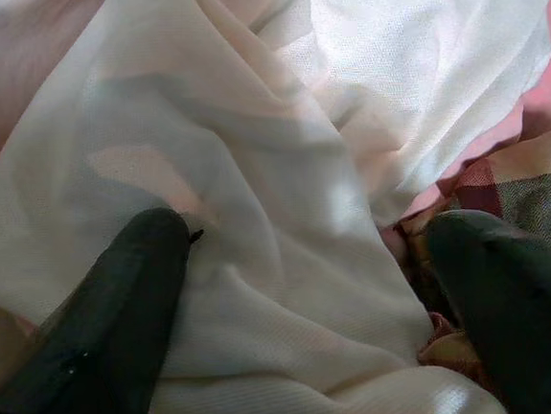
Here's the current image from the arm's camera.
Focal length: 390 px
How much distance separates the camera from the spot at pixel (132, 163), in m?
Maybe 0.099 m.

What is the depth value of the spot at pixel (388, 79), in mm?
125 mm from the camera.

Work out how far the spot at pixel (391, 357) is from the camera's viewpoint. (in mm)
It's 88 mm away.

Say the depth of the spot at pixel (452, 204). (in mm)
I'd estimate 147 mm.

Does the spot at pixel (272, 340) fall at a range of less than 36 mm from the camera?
no

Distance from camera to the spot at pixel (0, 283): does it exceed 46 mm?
yes

